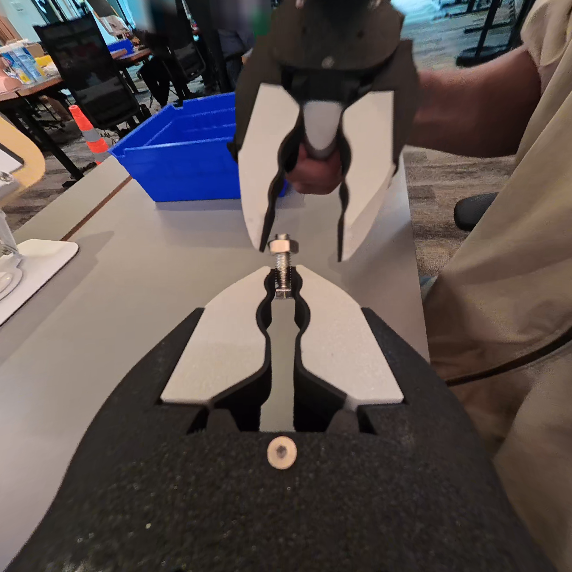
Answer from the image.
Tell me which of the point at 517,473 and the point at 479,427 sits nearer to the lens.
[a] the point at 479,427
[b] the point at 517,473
b
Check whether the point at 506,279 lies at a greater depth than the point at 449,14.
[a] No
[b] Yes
a
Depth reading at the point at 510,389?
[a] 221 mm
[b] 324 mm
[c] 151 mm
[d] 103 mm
a
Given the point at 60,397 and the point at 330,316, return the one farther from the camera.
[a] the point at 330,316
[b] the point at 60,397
b
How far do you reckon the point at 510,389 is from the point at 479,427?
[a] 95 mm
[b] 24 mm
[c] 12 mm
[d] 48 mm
d
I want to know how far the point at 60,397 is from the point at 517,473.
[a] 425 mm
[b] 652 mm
a
